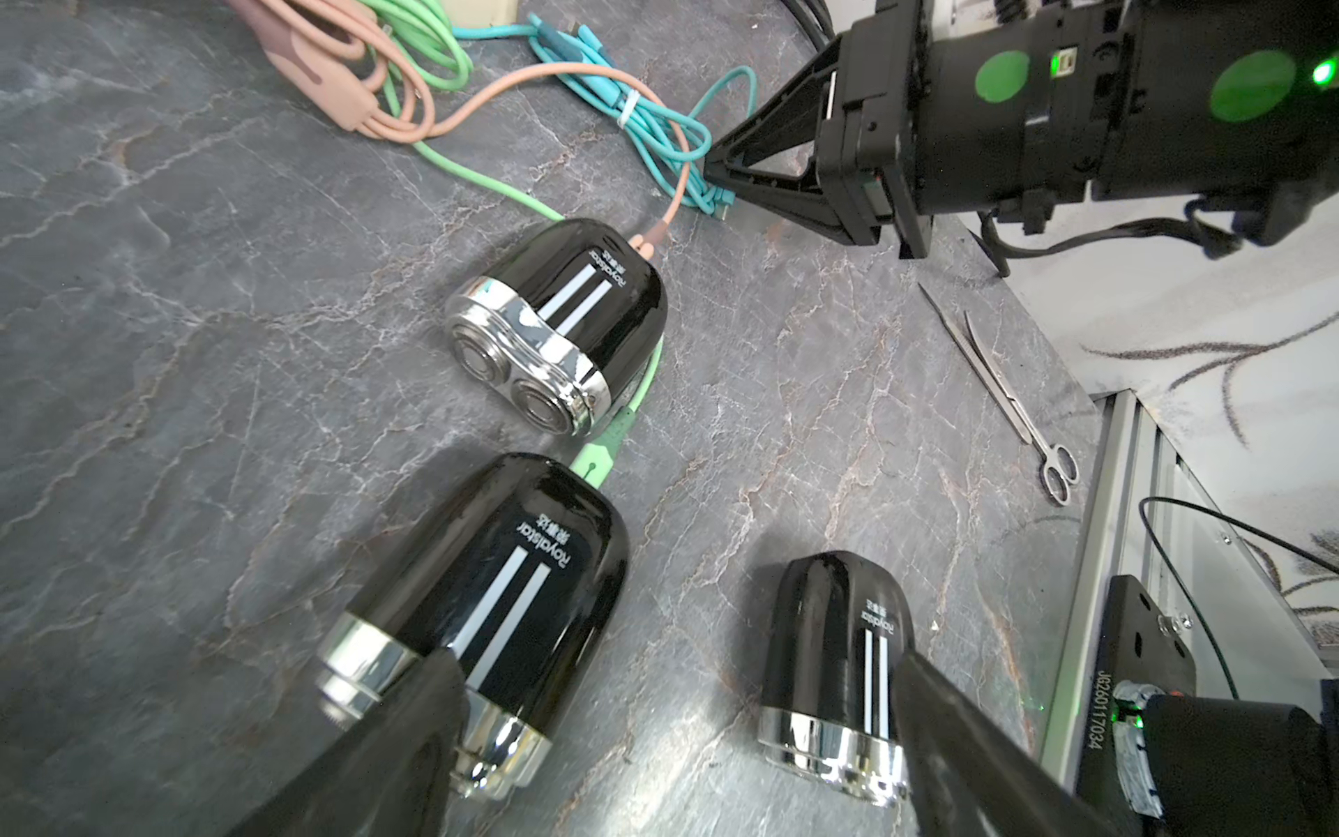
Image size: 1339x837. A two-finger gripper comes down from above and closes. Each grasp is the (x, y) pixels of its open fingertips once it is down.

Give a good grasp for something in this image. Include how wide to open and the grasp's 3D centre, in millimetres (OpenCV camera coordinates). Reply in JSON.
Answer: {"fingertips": [[479, 255], [650, 407]], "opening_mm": 75, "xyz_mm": [-39, -26, 164]}

